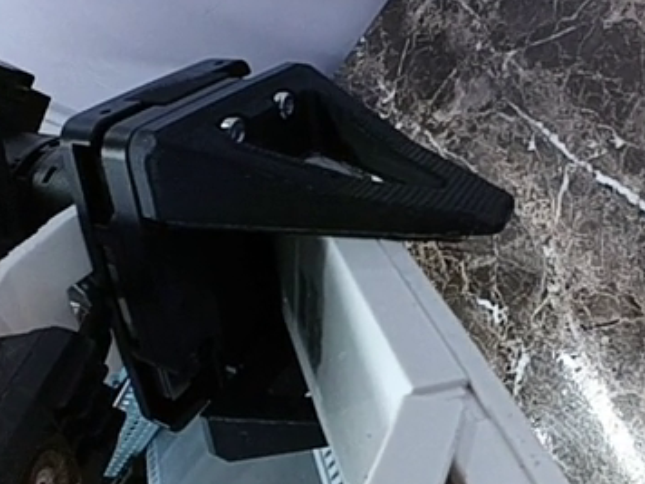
1. Is the spot at (x=415, y=124) out past 310 mm from the camera? True or false?
true
2. I'd like the distance from the camera to the spot at (x=604, y=329). Use millimetres. Reply in plain English.
Roughly 323 mm.
3. How far from the spot at (x=604, y=329) is the spot at (x=415, y=124) in millimetres? Reply in plain English.
Roughly 266 mm.
4. Checking: how far is the spot at (x=60, y=231) from my camera right now in millimetres? Reply in plain English.
Close to 148 mm.
5. Camera-to-spot at (x=167, y=106) range in millimetres? Reply in plain English.
Somewhere near 144 mm.
6. Let me know the depth of the spot at (x=539, y=377). Use millimetres. Reply in plain English.
Close to 350 mm.
7. So is the spot at (x=176, y=470) further from the camera than 1200 mm, would you say? True or false?
false
8. how far away is the spot at (x=352, y=62) from the camera in this shot
Use millimetres. Reply in plain English.
Roughly 657 mm.
